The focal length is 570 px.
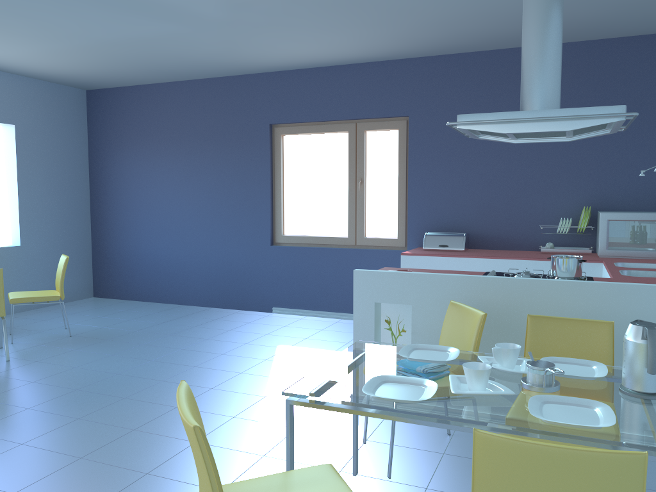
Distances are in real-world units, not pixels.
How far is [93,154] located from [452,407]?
624 centimetres

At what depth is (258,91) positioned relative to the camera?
5.88m

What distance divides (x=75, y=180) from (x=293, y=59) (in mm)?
3136

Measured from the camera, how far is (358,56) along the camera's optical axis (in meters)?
5.19

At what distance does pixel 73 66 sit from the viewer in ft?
18.3

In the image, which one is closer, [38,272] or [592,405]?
[592,405]

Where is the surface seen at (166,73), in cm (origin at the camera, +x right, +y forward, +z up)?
(-167, 587, 178)

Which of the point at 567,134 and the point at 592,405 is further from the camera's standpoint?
the point at 567,134

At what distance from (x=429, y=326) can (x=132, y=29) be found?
318 cm

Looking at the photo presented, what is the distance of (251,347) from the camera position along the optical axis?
463 cm

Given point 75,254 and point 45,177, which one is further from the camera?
point 75,254

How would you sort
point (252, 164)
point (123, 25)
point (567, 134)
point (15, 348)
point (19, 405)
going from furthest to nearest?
point (252, 164), point (15, 348), point (123, 25), point (19, 405), point (567, 134)

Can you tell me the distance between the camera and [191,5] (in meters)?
3.81

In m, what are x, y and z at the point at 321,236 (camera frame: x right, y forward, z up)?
(-0.07, 5.78, 0.09)

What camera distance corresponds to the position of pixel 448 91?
16.8 feet

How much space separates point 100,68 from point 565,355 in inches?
202

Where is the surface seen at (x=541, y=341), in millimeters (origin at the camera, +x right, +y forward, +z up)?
(922, 2452, -411)

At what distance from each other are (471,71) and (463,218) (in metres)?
1.31

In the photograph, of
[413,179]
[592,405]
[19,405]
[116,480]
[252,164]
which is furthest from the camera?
[252,164]

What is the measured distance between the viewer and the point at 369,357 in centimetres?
222

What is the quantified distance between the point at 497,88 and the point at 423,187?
107 centimetres

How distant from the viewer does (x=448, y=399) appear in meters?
1.75

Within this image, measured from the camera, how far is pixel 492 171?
5.03 meters
